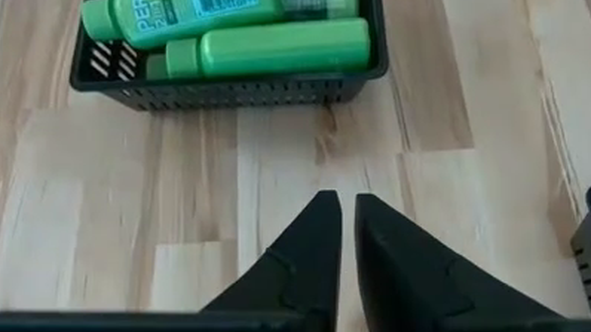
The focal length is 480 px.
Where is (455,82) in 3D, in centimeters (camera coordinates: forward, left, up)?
(28.4, -9.6, 5.0)

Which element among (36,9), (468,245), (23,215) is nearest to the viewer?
(468,245)

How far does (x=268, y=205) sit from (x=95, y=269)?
9.8cm

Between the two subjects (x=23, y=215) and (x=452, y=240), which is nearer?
(x=452, y=240)

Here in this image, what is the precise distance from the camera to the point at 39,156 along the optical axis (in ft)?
0.937

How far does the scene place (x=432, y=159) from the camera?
268 mm

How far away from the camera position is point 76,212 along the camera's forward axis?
272 mm

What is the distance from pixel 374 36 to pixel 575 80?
0.440ft

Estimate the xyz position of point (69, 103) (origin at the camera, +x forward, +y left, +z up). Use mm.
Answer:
(297, 141, 39)

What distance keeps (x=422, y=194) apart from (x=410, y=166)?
0.017m

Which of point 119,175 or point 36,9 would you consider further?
point 36,9

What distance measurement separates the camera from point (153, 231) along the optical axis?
265mm

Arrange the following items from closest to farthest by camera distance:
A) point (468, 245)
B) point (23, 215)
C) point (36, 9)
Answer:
point (468, 245), point (23, 215), point (36, 9)

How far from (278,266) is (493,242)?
21.0 centimetres

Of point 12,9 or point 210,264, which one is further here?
point 12,9

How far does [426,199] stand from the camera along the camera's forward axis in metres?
0.261

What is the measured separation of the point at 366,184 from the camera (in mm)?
266

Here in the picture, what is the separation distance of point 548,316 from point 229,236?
0.702 feet

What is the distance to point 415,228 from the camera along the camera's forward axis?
8.5cm

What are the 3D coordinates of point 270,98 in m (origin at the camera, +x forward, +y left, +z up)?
(0.269, 0.014, 0.038)

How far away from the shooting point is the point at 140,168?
0.279m

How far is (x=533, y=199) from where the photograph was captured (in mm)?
256

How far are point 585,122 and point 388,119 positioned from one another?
0.366ft
